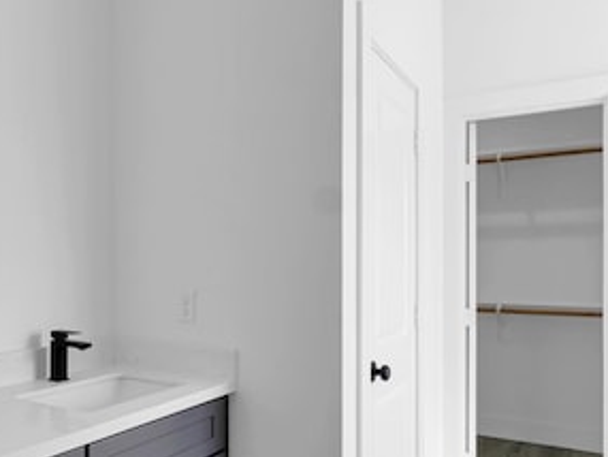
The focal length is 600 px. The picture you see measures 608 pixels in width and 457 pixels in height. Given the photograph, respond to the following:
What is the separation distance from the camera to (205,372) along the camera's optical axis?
6.40 feet

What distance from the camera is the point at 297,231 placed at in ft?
6.05

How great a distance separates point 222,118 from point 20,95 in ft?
2.15

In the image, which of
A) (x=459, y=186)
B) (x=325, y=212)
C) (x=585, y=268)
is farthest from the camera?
(x=585, y=268)

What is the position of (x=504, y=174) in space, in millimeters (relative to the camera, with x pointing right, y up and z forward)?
(1376, 360, 4448)

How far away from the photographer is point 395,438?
2.30 meters

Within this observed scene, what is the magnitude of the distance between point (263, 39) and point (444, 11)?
5.14 feet

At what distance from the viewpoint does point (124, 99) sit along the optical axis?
7.24 feet

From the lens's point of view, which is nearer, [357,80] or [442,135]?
[357,80]

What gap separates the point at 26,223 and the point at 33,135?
0.29 meters

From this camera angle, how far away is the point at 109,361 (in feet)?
7.02

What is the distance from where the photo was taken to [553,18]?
2953 mm

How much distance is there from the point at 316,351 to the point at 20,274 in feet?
3.22

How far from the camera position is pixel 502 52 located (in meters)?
3.04

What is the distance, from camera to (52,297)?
1957mm

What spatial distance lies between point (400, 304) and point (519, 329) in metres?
2.38

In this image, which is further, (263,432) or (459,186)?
(459,186)

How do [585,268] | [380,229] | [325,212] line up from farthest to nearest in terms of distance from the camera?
[585,268]
[380,229]
[325,212]

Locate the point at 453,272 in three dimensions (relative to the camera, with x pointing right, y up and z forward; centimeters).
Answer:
(73, -23, 309)

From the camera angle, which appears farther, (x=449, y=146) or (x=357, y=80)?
(x=449, y=146)

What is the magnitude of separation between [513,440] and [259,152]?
3.37 m

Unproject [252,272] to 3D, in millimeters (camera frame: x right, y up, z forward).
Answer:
(-170, -144, 1905)

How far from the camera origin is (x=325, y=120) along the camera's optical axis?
1.83 meters
